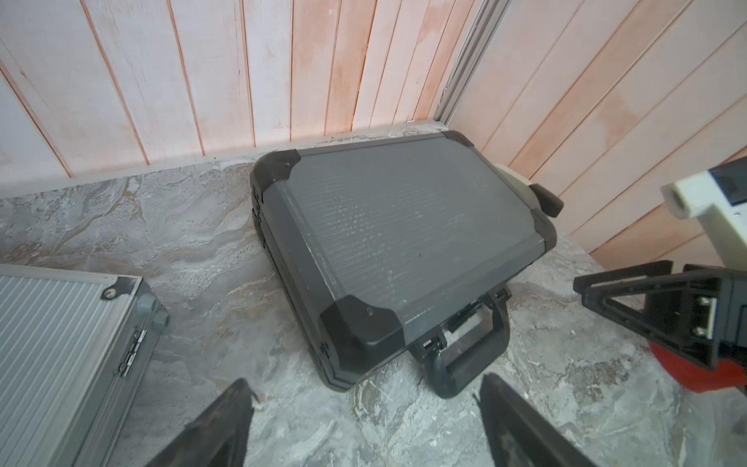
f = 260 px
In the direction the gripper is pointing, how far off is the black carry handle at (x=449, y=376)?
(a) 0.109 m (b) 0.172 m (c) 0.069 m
(a) 0.109 m
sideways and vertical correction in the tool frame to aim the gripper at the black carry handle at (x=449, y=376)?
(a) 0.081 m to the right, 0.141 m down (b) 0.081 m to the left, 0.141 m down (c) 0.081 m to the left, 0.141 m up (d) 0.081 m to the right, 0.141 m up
(a) 0.081 m to the right, 0.141 m down
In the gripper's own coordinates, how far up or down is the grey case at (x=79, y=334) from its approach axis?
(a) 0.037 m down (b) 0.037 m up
(a) 0.037 m down
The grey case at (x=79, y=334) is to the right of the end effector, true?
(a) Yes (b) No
(b) No
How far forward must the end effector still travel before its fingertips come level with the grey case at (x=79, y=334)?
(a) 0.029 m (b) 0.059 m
(b) 0.059 m
